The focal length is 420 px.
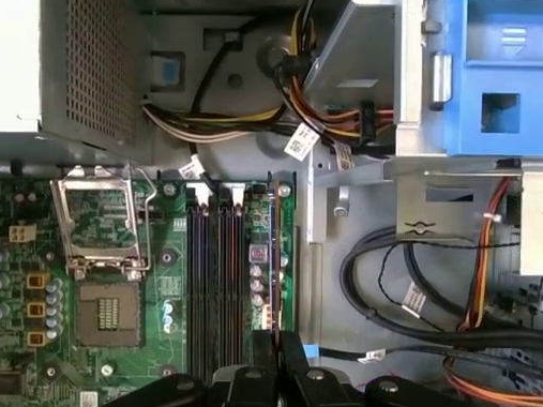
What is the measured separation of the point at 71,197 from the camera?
0.260 m

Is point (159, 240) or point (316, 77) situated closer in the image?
point (316, 77)

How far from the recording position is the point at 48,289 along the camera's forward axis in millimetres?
252

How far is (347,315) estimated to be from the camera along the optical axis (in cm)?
28.8

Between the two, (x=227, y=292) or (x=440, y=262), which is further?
(x=440, y=262)

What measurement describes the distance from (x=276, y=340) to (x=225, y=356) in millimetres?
121

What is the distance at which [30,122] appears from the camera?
12.1 centimetres

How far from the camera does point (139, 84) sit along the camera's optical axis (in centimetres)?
24.0

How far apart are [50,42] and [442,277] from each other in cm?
26.3

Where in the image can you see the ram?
[275, 250]

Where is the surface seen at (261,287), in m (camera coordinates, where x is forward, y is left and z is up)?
(0.257, 0.006, -0.051)

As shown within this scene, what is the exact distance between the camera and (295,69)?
21.0cm

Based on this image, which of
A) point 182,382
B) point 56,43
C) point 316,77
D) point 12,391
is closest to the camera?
point 182,382

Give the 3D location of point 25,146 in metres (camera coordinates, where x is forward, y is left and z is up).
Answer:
(0.158, 0.095, 0.022)

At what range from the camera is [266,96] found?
0.277 metres

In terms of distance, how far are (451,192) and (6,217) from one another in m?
0.266

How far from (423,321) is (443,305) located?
35 mm

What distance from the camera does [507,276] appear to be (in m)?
0.293
